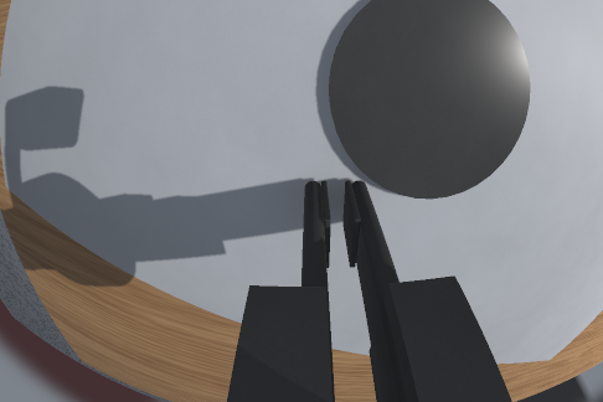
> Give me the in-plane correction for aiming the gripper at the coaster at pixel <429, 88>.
35 mm to the right, 50 mm up
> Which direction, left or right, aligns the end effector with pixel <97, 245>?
Left
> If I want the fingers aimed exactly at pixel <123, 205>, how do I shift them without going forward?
112 mm to the left, 8 mm down
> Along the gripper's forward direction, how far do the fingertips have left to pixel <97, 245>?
Roughly 5 mm
